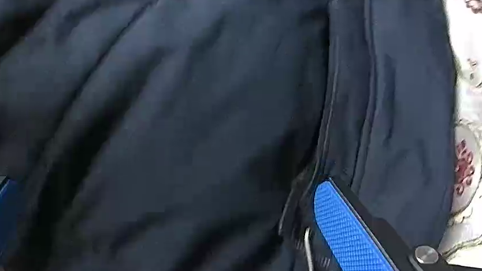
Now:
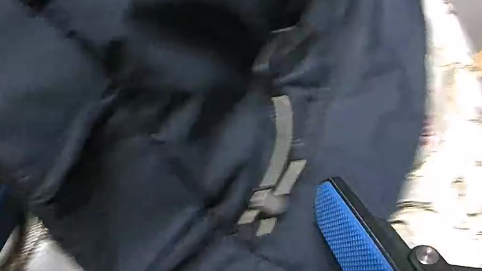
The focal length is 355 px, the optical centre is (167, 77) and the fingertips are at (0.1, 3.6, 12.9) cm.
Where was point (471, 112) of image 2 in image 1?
out of view
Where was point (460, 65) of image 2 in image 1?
out of view
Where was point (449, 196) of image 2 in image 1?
out of view
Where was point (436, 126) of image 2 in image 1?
[476, 161]
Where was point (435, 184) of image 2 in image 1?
out of view
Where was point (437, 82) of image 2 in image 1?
[473, 112]
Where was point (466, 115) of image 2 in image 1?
out of view
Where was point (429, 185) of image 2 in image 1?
[476, 221]
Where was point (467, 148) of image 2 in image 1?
out of view
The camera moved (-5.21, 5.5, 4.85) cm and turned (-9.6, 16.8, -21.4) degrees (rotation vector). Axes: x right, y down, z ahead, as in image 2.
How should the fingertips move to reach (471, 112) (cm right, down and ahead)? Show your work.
In image 1: out of view, so can't triangulate
Depth by eye ≈ 19.5 cm
Right of the camera ≈ 23.1 cm
Down from the camera ≈ 2.7 cm
Offset = (right, down, depth) - fingertips = (23.1, 2.7, 19.5) - (0.1, 3.6, 12.9) = (23.0, -0.9, 6.6) cm
Is that point where the fingertips would close? no
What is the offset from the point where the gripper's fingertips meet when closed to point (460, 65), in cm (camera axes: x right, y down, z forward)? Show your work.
In image 1: out of view, so can't triangulate
Depth by eye ≈ 22.3 cm
Right of the camera ≈ 24.6 cm
Down from the camera ≈ -1.0 cm
Offset = (right, down, depth) - fingertips = (24.6, -1.0, 22.3) - (0.1, 3.6, 12.9) = (24.5, -4.6, 9.4) cm
Is that point where the fingertips would close? no
